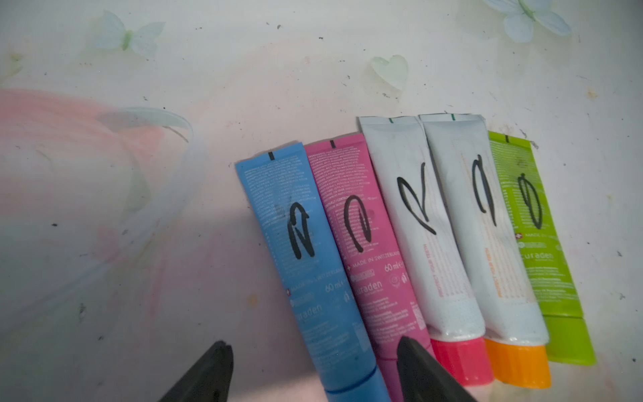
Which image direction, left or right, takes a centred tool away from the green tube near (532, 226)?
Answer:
left
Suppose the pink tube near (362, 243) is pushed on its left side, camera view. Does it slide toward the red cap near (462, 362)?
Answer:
yes
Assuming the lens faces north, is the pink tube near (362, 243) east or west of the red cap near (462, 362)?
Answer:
west
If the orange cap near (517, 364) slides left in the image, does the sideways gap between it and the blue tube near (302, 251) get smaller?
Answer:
yes
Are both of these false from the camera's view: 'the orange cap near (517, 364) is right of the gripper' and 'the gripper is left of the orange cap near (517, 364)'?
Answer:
no
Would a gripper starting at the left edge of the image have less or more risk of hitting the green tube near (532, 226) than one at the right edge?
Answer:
less
